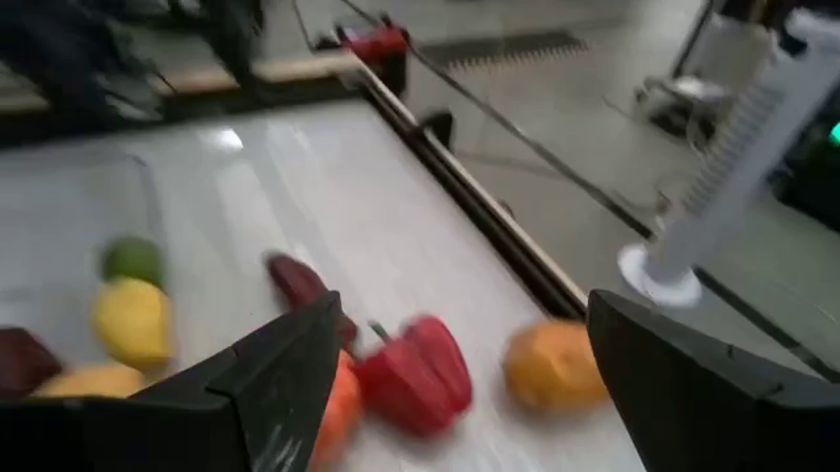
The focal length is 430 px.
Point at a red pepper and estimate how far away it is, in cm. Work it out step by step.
Position in the image: (415, 384)
Opposite edges: (402, 335), (429, 435)
Apparent size = √((429 - 402)² + (435 - 335)²) = 104 px
Physical size ≈ 6.9 cm
Distance = focal length · physical size / apparent size = 430 · 6.9 / 104 = 28.5 cm
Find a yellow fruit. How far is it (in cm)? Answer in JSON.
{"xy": [133, 321], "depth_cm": 28.8}
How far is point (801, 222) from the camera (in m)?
2.176
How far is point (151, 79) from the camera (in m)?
0.574
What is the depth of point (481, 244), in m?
0.450
